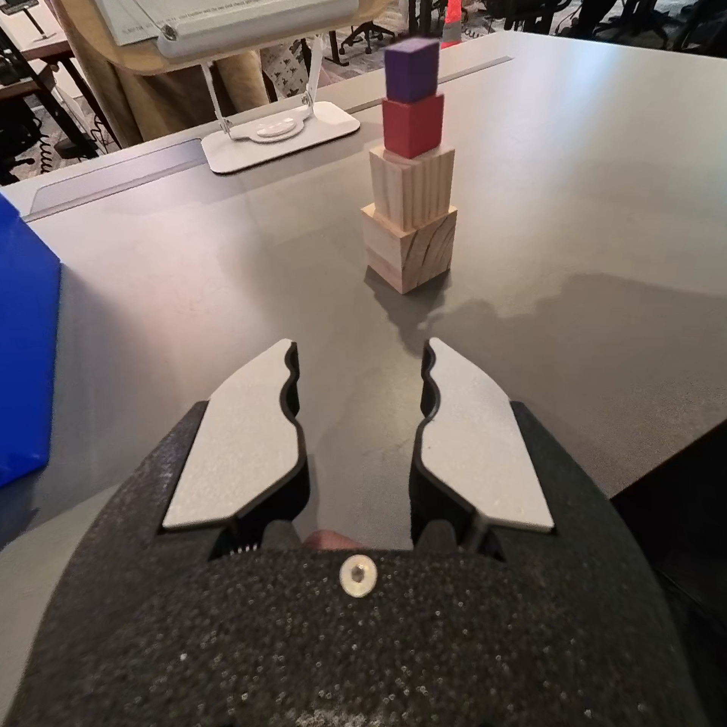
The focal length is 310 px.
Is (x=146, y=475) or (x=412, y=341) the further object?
(x=412, y=341)

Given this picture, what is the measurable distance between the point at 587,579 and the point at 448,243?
0.725ft

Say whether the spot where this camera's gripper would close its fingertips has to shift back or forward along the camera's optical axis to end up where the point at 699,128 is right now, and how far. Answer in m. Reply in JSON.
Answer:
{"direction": "forward", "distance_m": 0.187}

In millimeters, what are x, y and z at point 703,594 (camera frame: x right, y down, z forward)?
(245, 167, 220)

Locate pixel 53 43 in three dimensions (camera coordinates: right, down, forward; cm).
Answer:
(-152.2, -156.9, 149.6)

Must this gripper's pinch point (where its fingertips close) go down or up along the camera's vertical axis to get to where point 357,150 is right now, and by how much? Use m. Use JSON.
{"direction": "up", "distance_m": 0.277}

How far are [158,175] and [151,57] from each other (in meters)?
0.164

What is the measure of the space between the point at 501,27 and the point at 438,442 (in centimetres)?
494.7

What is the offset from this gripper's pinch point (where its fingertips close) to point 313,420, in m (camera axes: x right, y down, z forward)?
(-0.030, 0.045, 0.048)

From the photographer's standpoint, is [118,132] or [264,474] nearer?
[264,474]

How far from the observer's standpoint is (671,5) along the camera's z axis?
9.470ft

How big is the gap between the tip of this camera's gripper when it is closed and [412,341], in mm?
82

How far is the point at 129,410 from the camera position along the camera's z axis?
21.2 cm

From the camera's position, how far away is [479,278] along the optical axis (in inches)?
9.57

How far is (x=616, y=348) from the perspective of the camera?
0.631 ft

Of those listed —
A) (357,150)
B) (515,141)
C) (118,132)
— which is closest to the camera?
(515,141)

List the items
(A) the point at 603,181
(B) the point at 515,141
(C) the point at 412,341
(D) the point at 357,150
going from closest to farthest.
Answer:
(C) the point at 412,341, (A) the point at 603,181, (B) the point at 515,141, (D) the point at 357,150

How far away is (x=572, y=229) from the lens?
0.263 metres

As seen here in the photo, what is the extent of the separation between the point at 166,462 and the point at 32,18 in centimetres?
339.1

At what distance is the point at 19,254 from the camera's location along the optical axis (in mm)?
267

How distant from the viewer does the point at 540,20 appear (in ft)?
8.132

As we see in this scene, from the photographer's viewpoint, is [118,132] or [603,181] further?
[118,132]

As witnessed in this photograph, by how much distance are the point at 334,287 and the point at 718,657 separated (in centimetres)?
37.0

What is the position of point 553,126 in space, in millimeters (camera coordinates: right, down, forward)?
(234, -292, 376)

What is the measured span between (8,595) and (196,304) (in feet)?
0.679

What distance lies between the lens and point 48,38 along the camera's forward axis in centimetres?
173.6

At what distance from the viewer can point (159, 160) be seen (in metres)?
0.476
